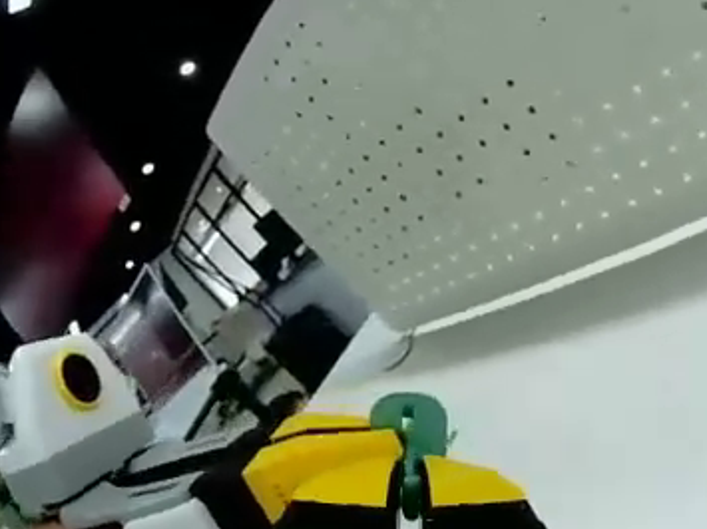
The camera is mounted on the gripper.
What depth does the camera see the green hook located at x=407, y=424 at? 12.5 centimeters.
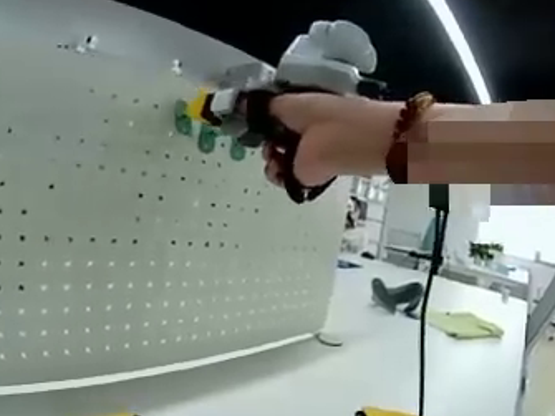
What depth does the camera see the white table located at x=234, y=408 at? 36.3 centimeters.
